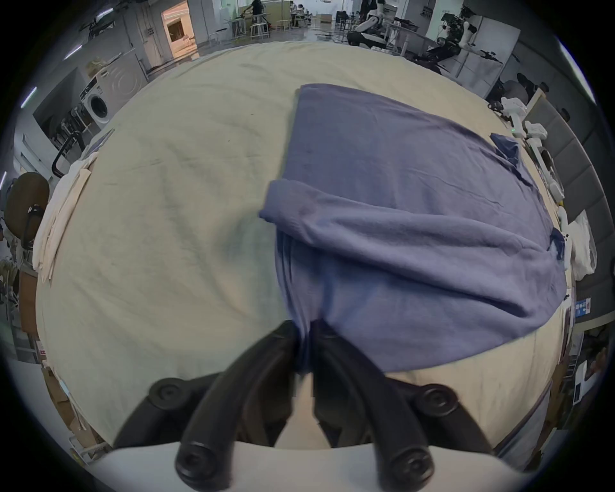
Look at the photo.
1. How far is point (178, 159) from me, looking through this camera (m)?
0.17 m
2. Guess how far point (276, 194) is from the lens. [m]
0.13 m
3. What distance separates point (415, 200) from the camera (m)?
0.16 m
